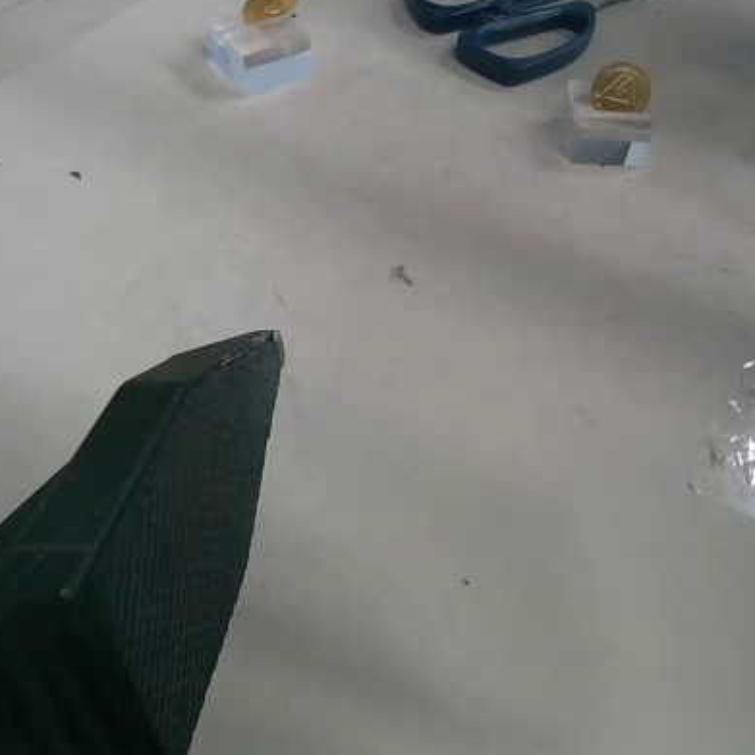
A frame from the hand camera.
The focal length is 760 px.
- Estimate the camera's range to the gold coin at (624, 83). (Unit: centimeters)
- 29.2cm
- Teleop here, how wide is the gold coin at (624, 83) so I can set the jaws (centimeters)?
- 2.3cm
